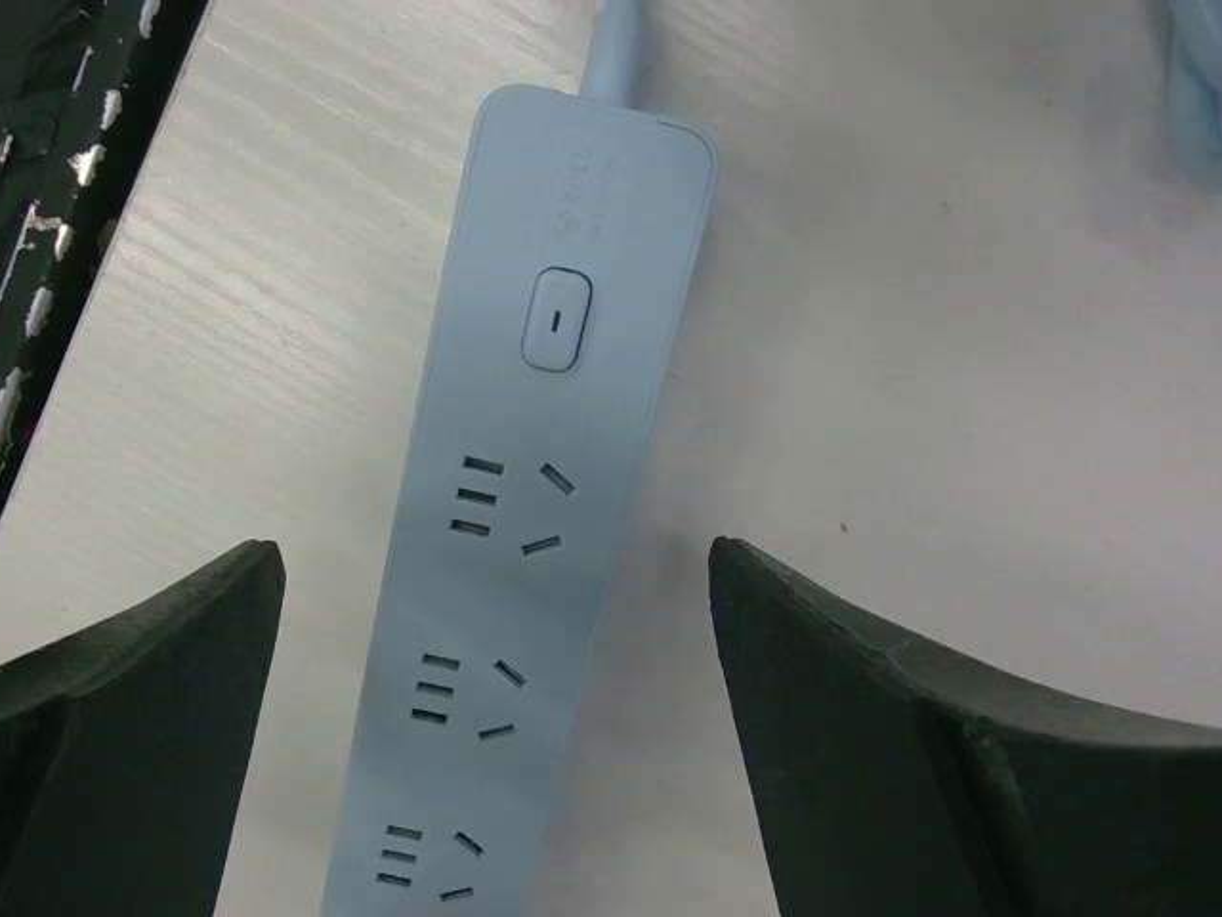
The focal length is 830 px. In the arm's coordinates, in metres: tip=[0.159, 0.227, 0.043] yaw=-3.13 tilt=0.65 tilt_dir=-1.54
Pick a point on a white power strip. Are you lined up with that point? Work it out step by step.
White power strip: pixel (585, 195)
Going straight down, the gripper lands at: (492, 534)
Error right in the image ≈ 0.016 m
Error up in the image ≈ 0.063 m
Image right, in the arm's axes = (cos(yaw), sin(yaw)) = (cos(-3.13), sin(-3.13)) = (-1.000, -0.012)
Image up, in the arm's axes = (-sin(yaw), cos(yaw)) = (0.012, -1.000)
Move = error right × image right + error up × image up = 0.016 × (-1.000, -0.012) + 0.063 × (0.012, -1.000) = (-0.015, -0.063) m
New position = tip + move = (0.159, 0.227) + (-0.015, -0.063) = (0.144, 0.164) m
Length of the move = √((-0.015)² + (-0.063)²) = 0.065 m
Lined up (within 0.02 m)? 0.065 ≥ 0.02, so no
